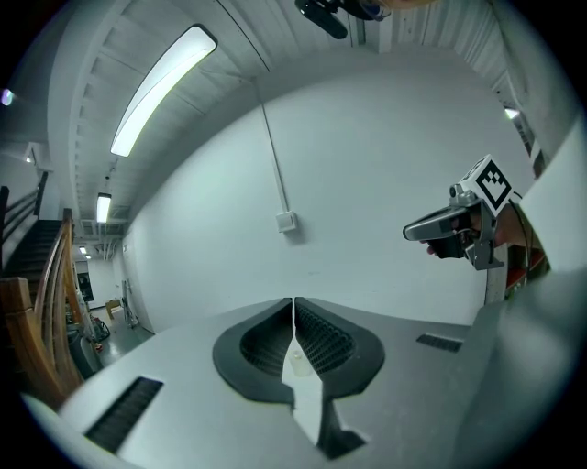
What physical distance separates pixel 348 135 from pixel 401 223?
50.2cm

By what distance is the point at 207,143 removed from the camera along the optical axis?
911mm

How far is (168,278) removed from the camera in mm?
1148

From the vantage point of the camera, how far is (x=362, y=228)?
581 mm

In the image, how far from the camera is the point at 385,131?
1.728ft

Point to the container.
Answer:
(297, 365)

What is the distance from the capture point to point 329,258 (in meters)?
0.628

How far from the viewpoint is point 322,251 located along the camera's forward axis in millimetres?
639

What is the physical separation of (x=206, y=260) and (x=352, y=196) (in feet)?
3.339

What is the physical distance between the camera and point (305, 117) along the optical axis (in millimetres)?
653

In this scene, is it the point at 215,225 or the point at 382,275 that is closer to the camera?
the point at 382,275

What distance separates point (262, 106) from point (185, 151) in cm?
87.9

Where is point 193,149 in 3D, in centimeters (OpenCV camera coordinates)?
(-91.0, -76.2, 97.8)

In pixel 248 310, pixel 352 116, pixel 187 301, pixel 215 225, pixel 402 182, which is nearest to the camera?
pixel 402 182

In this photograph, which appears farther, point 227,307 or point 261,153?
point 227,307

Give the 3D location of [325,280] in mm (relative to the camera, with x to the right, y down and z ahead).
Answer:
(151, 226, 635)

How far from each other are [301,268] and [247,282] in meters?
0.355

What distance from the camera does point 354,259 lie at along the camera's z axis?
1.944 ft
